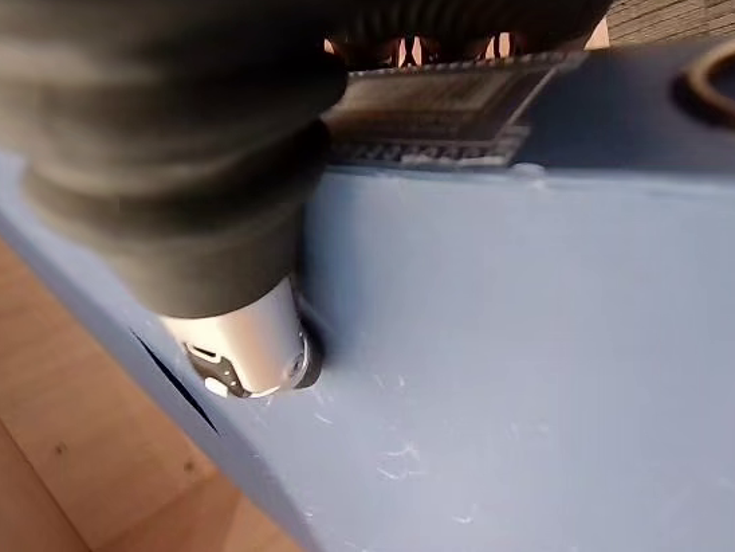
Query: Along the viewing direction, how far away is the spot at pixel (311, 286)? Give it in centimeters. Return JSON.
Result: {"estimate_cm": 8.8}
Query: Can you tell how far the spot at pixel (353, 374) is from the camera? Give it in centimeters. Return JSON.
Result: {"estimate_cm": 9.9}
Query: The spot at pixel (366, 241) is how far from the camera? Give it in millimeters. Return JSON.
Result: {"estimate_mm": 71}
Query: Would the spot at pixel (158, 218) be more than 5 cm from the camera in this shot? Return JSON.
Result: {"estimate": true}
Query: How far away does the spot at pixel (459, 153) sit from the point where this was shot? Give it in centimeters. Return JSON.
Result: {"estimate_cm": 5.8}
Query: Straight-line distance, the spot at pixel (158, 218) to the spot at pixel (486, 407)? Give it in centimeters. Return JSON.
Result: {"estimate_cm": 6.3}
